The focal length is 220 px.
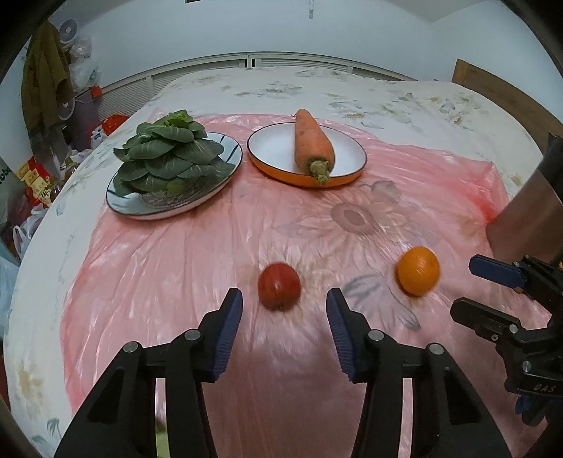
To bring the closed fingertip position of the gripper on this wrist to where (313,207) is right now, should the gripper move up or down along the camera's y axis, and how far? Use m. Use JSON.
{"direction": "up", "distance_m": 0.067}

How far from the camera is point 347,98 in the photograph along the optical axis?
0.559 metres

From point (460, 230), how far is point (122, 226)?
425 millimetres

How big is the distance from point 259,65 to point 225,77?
0.905 meters

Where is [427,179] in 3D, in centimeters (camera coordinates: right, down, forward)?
(23.3, -9.4, 28.4)

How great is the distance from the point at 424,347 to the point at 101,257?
31.1 cm

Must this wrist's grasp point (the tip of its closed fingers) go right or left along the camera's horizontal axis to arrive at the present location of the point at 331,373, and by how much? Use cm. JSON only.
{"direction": "right", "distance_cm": 3.4}

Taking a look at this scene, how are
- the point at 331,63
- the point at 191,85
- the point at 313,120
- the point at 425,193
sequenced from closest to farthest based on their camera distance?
the point at 425,193
the point at 313,120
the point at 191,85
the point at 331,63

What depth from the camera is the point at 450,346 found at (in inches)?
5.15

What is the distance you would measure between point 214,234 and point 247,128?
223mm

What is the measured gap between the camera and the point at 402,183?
0.272 m

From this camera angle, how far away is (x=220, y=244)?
0.608 ft

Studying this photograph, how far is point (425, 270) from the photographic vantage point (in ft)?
0.508

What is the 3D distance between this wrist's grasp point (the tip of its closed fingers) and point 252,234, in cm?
8.0

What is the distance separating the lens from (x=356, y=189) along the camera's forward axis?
0.837 ft

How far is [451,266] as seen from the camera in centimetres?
18.6

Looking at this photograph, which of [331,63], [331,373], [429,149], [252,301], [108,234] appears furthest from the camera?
[331,63]

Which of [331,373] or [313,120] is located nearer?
[331,373]

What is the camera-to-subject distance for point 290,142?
0.306 meters

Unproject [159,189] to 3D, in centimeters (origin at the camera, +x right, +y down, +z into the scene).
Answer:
(-12.1, -4.8, 18.4)

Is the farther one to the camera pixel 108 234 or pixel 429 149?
pixel 429 149

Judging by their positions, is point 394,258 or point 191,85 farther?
point 191,85

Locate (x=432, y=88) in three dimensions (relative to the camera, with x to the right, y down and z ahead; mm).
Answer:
(794, -790, 729)

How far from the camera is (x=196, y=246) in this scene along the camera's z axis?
182 millimetres

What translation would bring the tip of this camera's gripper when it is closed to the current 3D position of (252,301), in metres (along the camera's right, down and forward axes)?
(-0.022, 0.012, 0.025)

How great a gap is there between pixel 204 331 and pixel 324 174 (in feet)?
0.636

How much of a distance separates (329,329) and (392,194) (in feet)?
0.643
